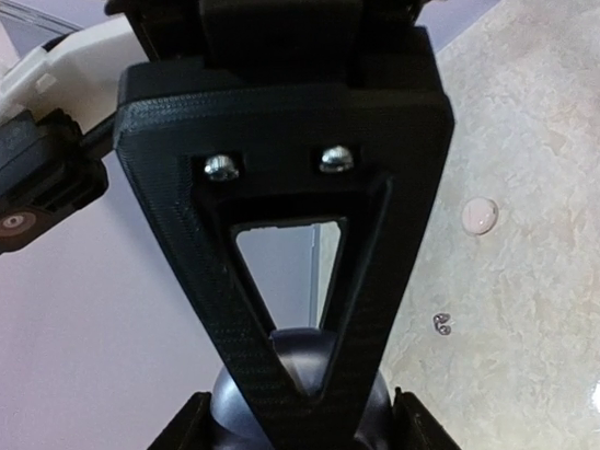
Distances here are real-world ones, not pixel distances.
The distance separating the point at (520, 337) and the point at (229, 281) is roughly 40.5 cm.
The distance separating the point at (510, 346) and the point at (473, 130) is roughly 32.1 cm.
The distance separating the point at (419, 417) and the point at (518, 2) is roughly 68.0 cm.
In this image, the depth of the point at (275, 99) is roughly 6.1 cm.
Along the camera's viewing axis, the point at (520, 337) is 35.5 cm out.
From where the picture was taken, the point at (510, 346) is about 36.2 cm away.
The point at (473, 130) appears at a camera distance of 51.4 cm.
